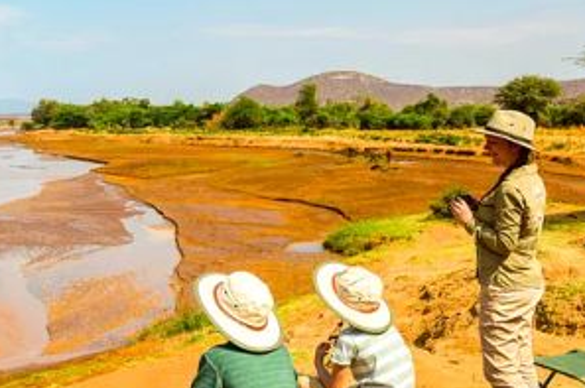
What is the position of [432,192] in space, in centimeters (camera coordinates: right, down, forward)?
(566, -9, 2978)

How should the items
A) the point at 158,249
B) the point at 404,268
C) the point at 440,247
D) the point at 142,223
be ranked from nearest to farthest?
the point at 404,268 → the point at 440,247 → the point at 158,249 → the point at 142,223

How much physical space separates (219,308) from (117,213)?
23162 millimetres

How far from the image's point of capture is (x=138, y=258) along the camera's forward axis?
18.0m

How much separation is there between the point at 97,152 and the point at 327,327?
59.4 metres

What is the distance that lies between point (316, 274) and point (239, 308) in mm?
1223

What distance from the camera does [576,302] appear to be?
9.67 m

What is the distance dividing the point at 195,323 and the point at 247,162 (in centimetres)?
3640

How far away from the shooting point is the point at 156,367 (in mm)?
8417

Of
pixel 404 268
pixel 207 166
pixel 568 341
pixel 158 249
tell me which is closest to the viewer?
pixel 568 341

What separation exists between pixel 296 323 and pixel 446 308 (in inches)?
85.0

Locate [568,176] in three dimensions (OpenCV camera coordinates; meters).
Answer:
(13.01, -0.88, 35.51)

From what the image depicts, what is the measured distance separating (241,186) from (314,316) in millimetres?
23614

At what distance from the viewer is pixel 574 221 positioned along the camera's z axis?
55.6ft

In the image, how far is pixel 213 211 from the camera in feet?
85.0

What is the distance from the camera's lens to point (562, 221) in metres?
17.1

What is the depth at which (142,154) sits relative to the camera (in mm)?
59529

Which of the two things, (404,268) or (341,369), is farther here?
(404,268)

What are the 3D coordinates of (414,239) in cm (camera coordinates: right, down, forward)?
(289, 113, 1743)

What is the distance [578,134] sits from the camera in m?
60.1

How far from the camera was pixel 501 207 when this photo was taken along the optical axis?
16.3 feet

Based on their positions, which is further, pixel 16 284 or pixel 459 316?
pixel 16 284

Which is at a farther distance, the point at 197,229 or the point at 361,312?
the point at 197,229
